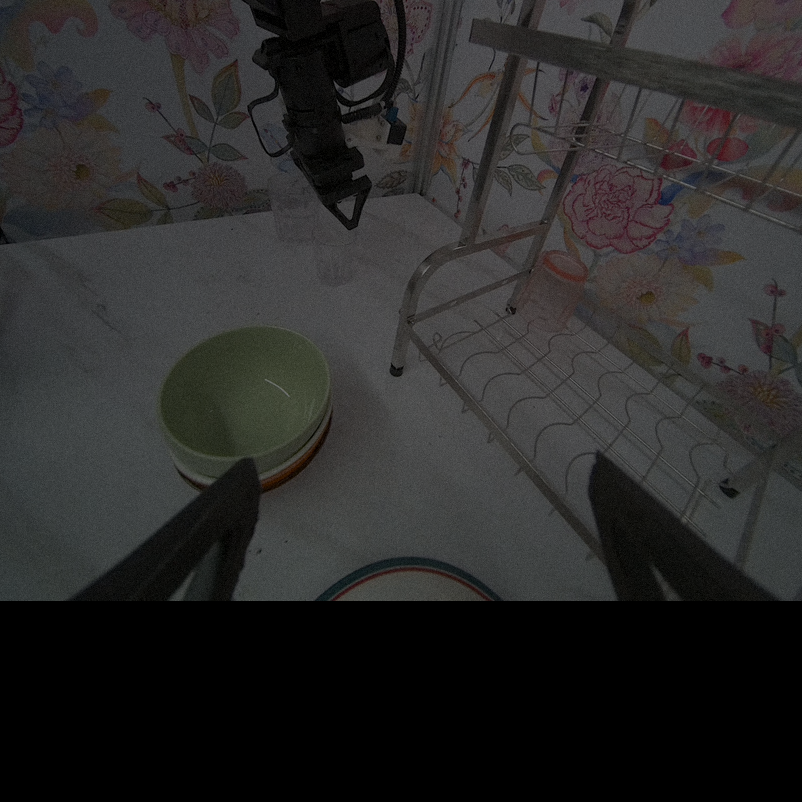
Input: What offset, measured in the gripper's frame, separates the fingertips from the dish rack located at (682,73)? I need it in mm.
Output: right 112, up 98 and forward 101
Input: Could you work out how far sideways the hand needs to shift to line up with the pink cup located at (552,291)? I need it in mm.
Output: right 166
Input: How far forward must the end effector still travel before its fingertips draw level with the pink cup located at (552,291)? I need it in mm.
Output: 303
